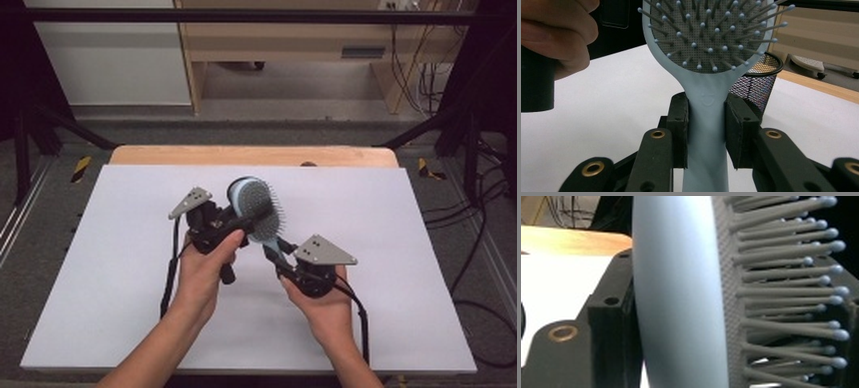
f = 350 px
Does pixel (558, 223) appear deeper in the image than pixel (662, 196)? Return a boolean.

true

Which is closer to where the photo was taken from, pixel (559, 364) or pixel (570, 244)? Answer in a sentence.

The closer one is pixel (559, 364).

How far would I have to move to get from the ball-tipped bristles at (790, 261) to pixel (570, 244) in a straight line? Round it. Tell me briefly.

0.46 metres or so.

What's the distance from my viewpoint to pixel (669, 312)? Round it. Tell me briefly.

Around 0.07 metres.

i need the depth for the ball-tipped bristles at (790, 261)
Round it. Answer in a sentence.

The ball-tipped bristles at (790, 261) sit about 0.08 metres away.

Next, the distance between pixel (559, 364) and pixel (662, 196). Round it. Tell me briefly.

Close to 0.04 metres.

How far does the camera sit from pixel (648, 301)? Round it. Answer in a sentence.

It's about 0.07 metres away.

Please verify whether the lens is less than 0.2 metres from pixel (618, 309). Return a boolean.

true

